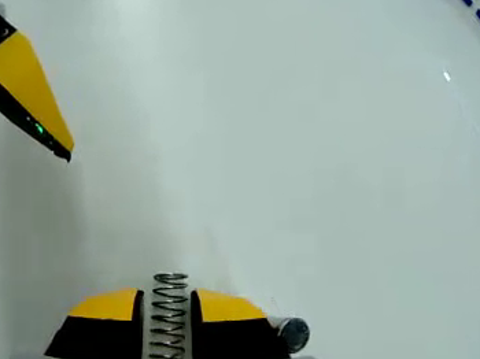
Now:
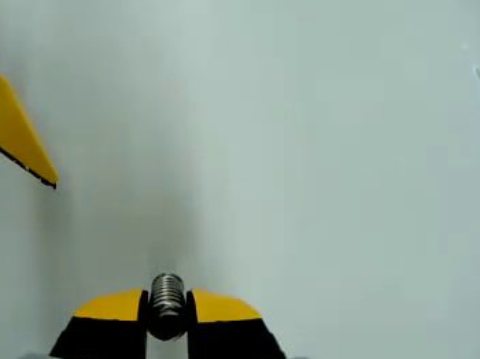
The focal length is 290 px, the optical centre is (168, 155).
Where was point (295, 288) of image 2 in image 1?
[355, 300]
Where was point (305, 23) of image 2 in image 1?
[297, 58]
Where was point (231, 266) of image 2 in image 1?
[290, 292]
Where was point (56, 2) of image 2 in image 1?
[62, 56]
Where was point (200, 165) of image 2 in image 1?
[238, 195]
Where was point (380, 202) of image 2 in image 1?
[405, 200]
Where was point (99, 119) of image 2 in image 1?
[125, 163]
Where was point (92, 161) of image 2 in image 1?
[123, 205]
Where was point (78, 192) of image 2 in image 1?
[112, 241]
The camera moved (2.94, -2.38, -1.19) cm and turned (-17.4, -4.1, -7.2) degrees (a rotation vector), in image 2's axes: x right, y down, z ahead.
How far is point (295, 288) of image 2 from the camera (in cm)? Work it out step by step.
In image 1: (355, 300)
Lens distortion: too large to triangulate
Estimated depth ≈ 14.5 cm
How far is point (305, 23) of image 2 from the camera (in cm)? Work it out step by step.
In image 1: (297, 58)
Lens distortion: too large to triangulate
Estimated depth ≈ 17.7 cm
